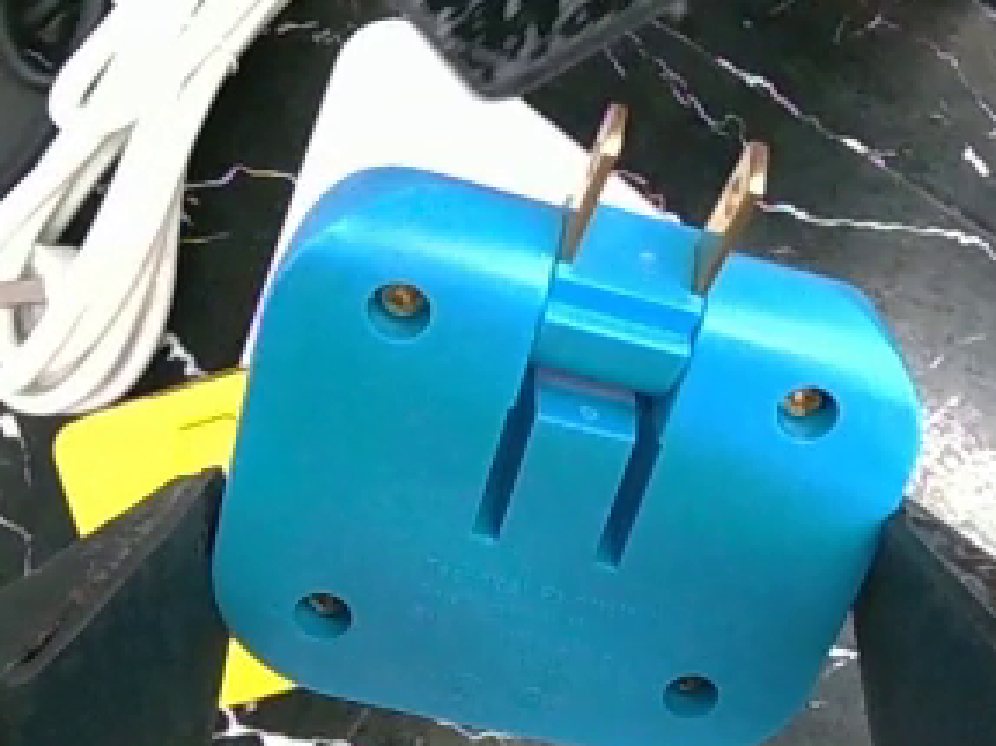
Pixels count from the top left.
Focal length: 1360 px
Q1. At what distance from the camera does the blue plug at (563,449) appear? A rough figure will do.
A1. 0.13 metres.

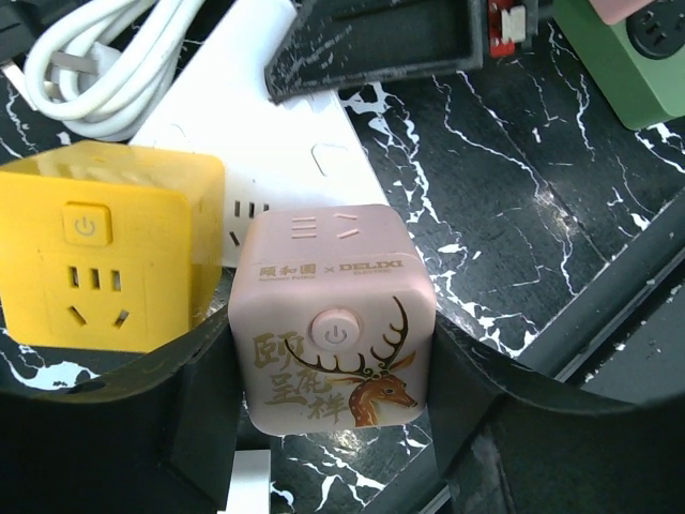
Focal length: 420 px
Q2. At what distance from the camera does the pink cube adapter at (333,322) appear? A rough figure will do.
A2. 0.11 metres.

